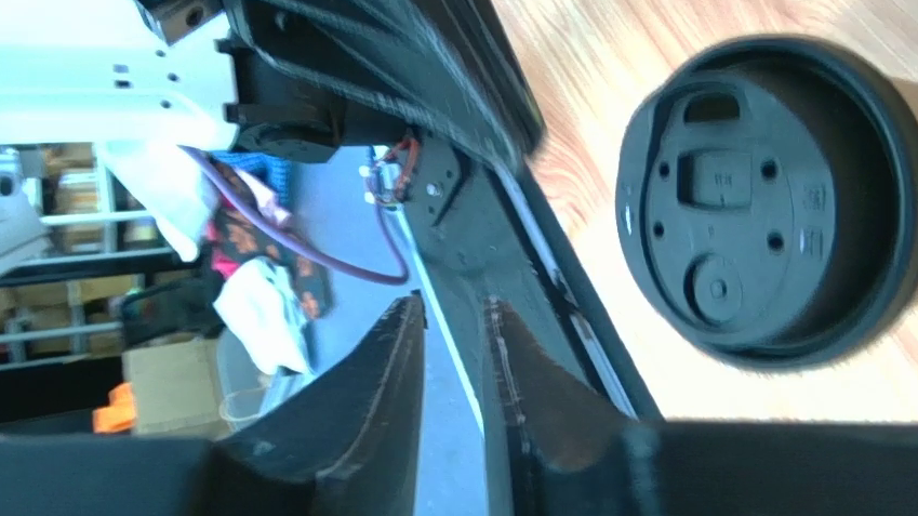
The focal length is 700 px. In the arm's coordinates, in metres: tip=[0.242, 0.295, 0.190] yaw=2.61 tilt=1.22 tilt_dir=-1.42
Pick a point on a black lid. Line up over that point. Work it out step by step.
Black lid: pixel (775, 193)
Spot straight below the gripper: (684, 283)
Offset right in the picture ≈ 0.027 m
Offset up in the picture ≈ 0.024 m
Picture right, in the arm's axes = (cos(yaw), sin(yaw)) = (cos(2.61), sin(2.61)) = (-0.862, 0.507)
Picture up, in the arm's axes = (-sin(yaw), cos(yaw)) = (-0.507, -0.862)
Move = offset right × picture right + offset up × picture up = 0.027 × (-0.862, 0.507) + 0.024 × (-0.507, -0.862) = (-0.035, -0.007) m
Goal = tip + move = (0.242, 0.295) + (-0.035, -0.007) = (0.207, 0.288) m
Distance to move = √((-0.035)² + (-0.007)²) = 0.036 m
Lined up to begin with (within 0.02 m)? 0.036 ≥ 0.02, so no
